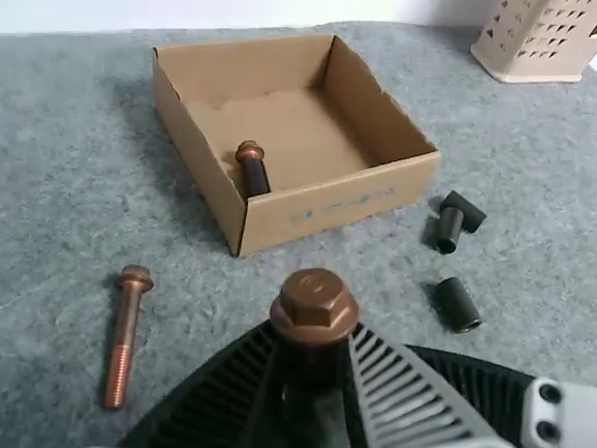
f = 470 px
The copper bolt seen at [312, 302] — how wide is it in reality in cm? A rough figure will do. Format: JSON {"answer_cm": 2}
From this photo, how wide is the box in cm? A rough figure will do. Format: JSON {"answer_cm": 16}
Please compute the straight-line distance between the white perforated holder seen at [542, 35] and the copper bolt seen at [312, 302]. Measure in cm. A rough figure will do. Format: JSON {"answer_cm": 48}
